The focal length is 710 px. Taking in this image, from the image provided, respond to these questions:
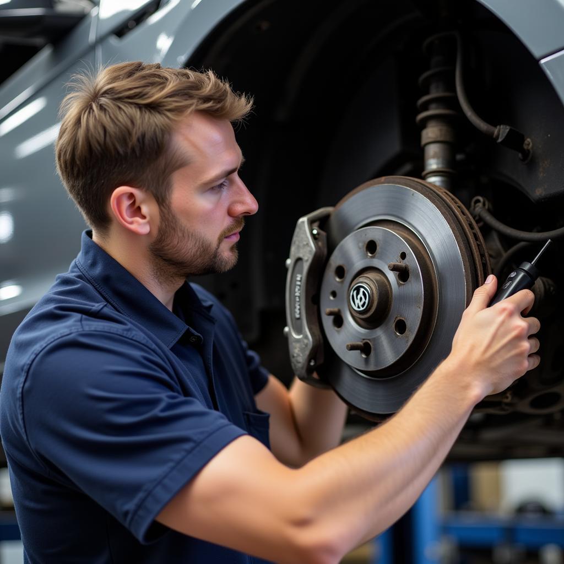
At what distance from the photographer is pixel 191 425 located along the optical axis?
742 mm

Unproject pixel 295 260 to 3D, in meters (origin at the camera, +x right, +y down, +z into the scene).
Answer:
(0.02, -0.03, 1.05)

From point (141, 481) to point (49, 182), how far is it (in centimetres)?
73

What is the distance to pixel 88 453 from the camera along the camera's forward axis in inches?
29.4

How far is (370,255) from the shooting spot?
95 centimetres

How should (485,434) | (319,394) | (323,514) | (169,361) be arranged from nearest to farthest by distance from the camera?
(323,514) → (169,361) → (319,394) → (485,434)

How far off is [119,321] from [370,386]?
0.36 m

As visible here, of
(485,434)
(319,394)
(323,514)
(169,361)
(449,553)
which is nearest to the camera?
(323,514)

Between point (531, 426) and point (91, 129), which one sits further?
point (531, 426)

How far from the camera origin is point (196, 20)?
3.46 ft

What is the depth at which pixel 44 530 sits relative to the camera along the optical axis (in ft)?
2.79

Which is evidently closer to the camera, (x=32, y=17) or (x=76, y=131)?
(x=76, y=131)

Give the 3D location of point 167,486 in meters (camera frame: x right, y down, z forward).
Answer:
(-0.11, 0.20, 0.71)

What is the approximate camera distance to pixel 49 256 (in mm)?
1284

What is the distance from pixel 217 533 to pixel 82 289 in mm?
365

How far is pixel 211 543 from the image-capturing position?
855 millimetres

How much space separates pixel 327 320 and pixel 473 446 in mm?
851

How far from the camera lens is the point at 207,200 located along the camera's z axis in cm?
94

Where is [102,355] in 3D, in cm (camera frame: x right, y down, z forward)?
(-20, 8, 78)

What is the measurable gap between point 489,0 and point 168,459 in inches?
24.5

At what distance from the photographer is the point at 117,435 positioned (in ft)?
2.42

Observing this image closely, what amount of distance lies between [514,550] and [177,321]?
3.04m
